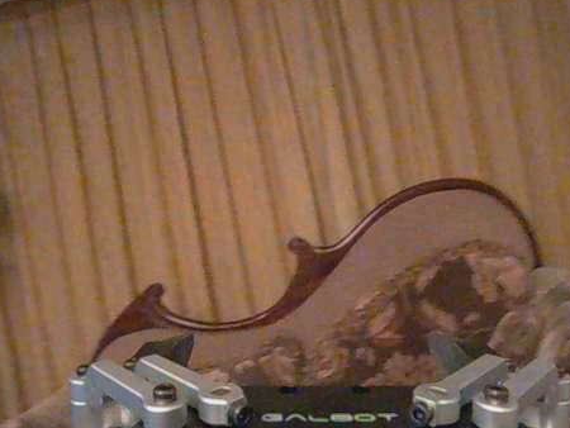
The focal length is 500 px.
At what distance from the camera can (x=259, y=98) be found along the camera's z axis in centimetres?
232.1

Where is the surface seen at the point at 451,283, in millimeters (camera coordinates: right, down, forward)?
(490, 204, 1445)

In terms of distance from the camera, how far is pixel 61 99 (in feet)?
7.972

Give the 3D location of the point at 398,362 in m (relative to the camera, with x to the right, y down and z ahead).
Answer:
(0.328, 0.432, 1.416)

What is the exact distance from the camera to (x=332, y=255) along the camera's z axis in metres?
1.789

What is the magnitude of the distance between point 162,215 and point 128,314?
25.77 inches

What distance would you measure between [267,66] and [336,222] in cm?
79.0

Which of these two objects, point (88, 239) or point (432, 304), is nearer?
point (432, 304)

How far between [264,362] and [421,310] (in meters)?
0.513

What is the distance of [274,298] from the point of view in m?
2.329

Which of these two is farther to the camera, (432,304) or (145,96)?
(145,96)

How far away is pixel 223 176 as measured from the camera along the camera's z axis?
2347 mm

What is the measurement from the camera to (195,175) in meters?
2.360

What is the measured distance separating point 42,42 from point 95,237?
0.994 meters

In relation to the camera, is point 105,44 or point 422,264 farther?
point 105,44

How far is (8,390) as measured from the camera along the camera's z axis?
8.028 ft

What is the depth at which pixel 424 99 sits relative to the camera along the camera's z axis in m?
2.264

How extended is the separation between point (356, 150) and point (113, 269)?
130.1 cm

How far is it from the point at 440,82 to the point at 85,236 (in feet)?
6.009

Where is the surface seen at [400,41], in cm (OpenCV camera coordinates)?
(53.0, -79.0, 227.7)

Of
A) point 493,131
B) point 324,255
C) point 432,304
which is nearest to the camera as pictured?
point 432,304

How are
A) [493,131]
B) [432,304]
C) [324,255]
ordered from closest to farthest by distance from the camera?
[432,304], [324,255], [493,131]

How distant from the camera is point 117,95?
2399 mm
